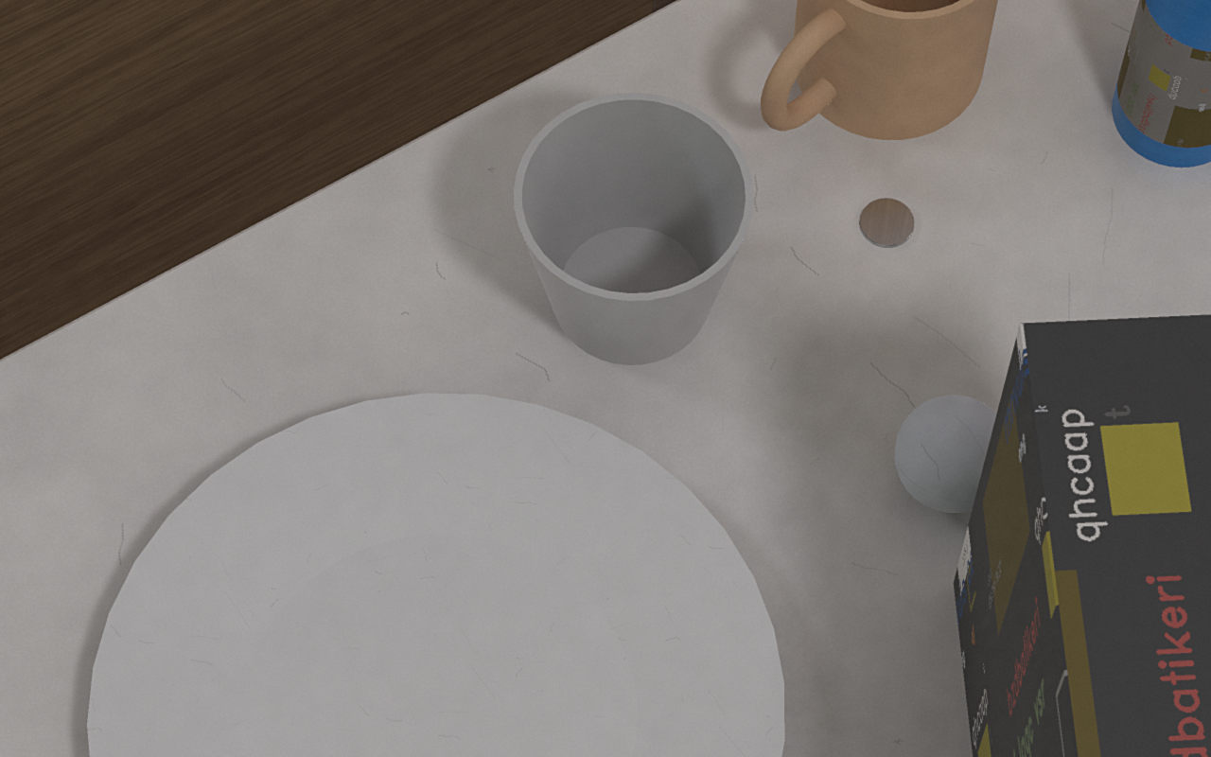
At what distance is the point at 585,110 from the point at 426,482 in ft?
0.48

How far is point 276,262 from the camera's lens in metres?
1.22

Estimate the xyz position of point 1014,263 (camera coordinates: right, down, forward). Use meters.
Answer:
(0.156, -0.044, 1.217)

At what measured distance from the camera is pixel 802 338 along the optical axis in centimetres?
120.2

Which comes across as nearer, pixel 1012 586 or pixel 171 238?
pixel 1012 586

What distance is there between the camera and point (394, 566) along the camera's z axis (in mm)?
1155

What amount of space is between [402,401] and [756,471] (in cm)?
13.3

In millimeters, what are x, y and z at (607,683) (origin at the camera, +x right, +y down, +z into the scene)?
(1, 109, 1135)

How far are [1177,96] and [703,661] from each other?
0.28 metres

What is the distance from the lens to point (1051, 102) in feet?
4.10

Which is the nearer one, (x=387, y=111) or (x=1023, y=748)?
(x=1023, y=748)

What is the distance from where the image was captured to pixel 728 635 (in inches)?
44.65

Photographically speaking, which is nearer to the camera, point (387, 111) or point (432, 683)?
point (432, 683)

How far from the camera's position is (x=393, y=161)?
1.24 metres

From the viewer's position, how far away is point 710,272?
1129mm

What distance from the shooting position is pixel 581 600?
1149 mm

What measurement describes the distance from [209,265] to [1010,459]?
355 mm
